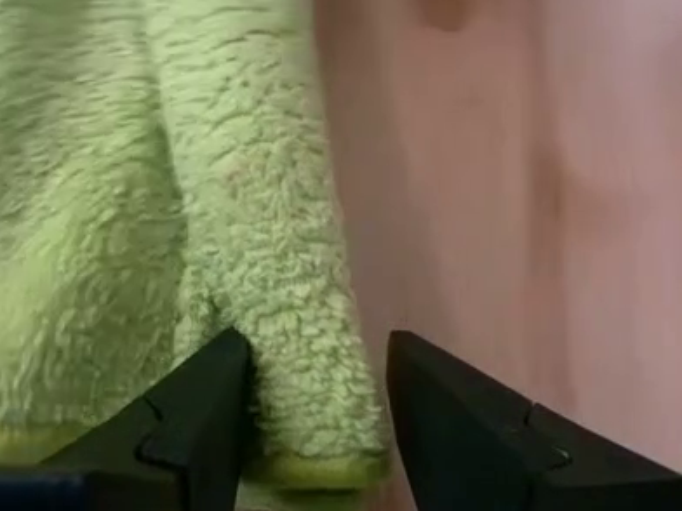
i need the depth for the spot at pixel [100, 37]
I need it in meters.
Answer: ~0.114m
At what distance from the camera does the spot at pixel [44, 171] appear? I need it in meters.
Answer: ~0.105m
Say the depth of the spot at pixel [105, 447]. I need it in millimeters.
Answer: ~59mm
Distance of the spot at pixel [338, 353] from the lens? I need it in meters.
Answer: ~0.099m
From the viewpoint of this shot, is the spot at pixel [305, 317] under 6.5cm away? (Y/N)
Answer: N
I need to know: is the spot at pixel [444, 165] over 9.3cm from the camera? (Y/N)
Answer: Y
